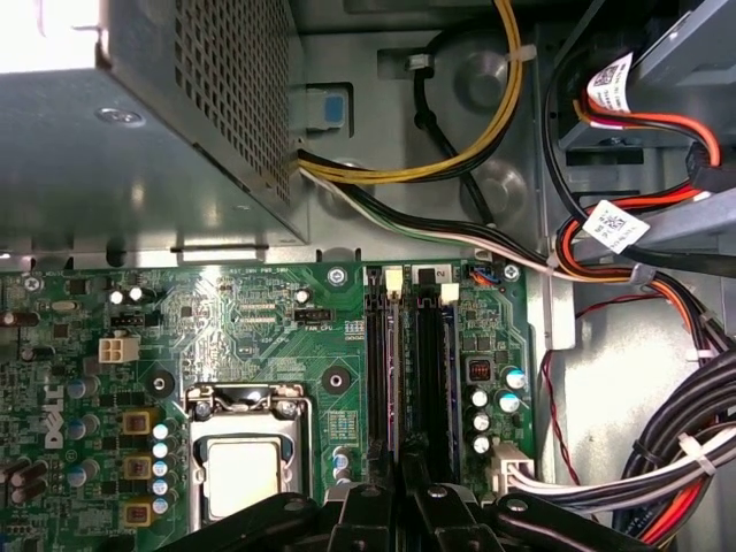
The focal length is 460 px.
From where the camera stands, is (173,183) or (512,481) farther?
(512,481)

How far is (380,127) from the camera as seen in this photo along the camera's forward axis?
207 mm

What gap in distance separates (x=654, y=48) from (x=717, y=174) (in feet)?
0.14

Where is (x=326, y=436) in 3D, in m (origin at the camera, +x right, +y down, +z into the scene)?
(-0.017, 0.064, 0.188)

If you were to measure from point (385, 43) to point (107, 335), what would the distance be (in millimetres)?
180

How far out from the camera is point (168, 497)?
0.18 metres

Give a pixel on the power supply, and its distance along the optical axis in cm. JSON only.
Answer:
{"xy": [173, 137], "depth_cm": 7.5}

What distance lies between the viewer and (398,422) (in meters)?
0.17

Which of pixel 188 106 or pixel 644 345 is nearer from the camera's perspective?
pixel 188 106

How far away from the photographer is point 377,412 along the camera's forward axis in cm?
17.6

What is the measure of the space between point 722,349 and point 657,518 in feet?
0.19

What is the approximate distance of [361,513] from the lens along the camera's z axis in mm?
97

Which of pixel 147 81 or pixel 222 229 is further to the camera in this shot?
pixel 222 229

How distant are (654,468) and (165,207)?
0.16 meters

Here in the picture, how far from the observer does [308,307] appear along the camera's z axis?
192 mm

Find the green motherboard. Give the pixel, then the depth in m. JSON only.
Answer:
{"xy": [265, 312], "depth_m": 0.193}

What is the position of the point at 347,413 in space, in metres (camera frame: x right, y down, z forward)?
(-0.008, 0.054, 0.188)

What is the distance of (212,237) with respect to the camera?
0.17 meters

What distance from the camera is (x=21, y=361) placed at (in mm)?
195
